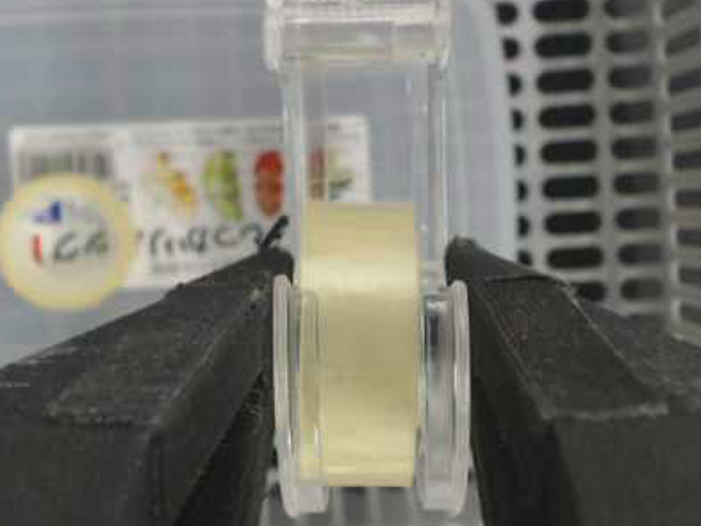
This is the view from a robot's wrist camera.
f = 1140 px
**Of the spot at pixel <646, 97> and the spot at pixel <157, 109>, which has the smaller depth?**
The spot at pixel <157, 109>, it seems.

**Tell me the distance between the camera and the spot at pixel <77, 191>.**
Around 0.355 m.

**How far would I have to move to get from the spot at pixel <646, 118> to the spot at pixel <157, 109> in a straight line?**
Estimated: 0.204 m.

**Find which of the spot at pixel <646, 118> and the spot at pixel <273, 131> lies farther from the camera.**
That's the spot at pixel <646, 118>.

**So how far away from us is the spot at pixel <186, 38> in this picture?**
Somewhere near 0.372 m.

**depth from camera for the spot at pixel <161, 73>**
About 0.371 m.

